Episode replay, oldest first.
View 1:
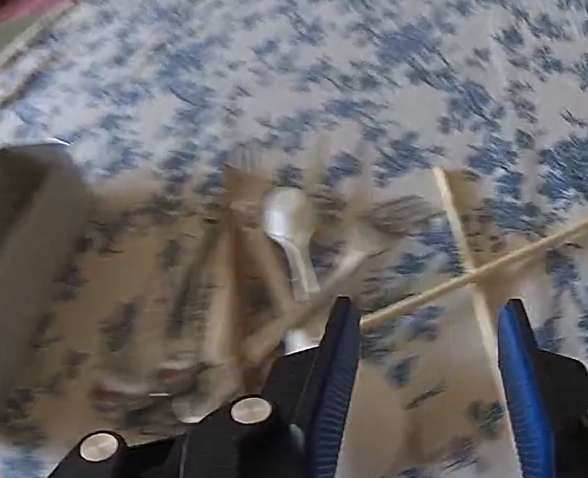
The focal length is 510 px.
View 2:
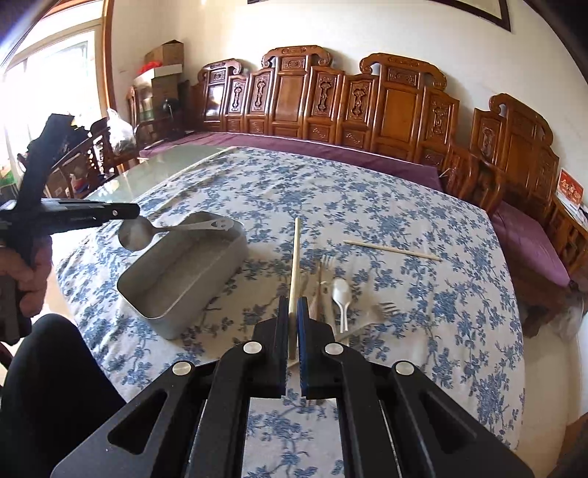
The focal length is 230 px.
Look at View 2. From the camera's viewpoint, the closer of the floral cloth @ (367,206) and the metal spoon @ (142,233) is the metal spoon.
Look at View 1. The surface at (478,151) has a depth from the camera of 12.5 inches.
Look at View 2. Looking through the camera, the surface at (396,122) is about 41.4 inches away.
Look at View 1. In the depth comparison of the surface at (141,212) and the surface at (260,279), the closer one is the surface at (260,279).
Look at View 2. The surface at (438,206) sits 20.7 inches from the camera.
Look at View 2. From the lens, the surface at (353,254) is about 15.0 inches away.
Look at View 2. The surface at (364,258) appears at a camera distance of 14.8 inches.
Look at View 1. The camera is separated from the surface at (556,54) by 14.6 inches.
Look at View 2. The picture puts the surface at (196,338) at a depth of 10.3 inches.
